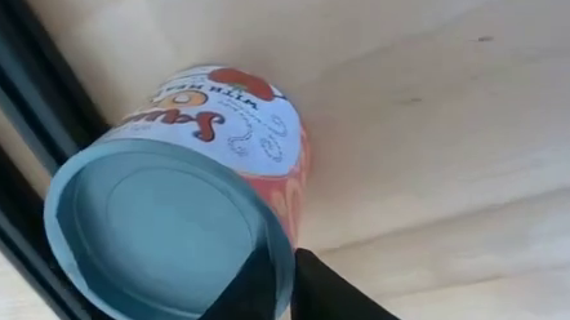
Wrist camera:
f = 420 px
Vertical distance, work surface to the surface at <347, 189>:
0.0 centimeters
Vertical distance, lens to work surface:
12.9 centimeters
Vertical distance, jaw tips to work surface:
4.7 centimeters
